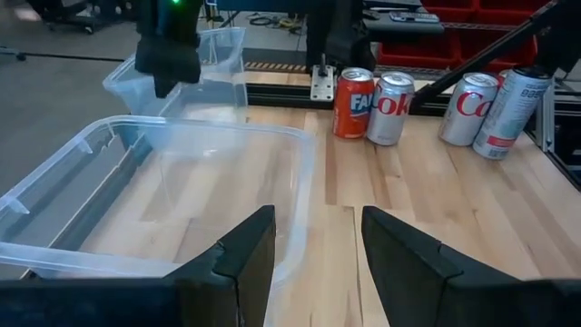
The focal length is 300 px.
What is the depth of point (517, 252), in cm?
38.0
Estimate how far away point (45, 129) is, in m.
2.123
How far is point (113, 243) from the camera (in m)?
0.385
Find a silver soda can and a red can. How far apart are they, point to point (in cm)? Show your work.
Silver soda can: pixel (527, 81), depth ≈ 43.8 cm
Red can: pixel (356, 85), depth ≈ 49.2 cm
Offset in the image plane ≈ 24.8 cm
Depth offset = 49.2 - 43.8 = 5.4 cm
Distance = sqrt(offset in the image plane^2 + depth offset^2) = sqrt(24.8^2 + 5.4^2) = 25.4 cm
